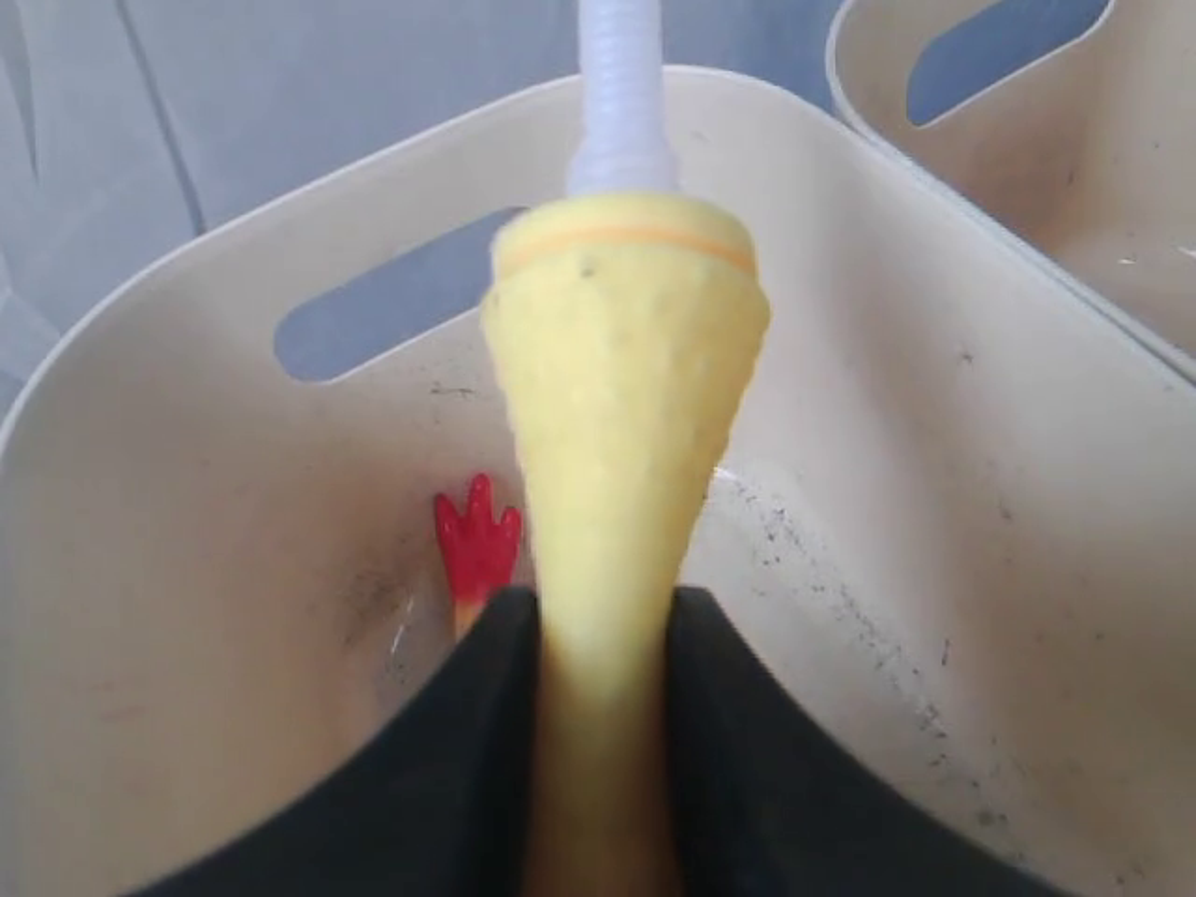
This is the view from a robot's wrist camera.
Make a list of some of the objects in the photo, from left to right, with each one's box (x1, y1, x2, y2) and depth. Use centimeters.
1. white plastic bin: [0, 69, 1196, 897]; 20.5 cm
2. red toy hand: [434, 475, 521, 637]; 27.6 cm
3. white plastic bin: [828, 0, 1196, 376]; 30.2 cm

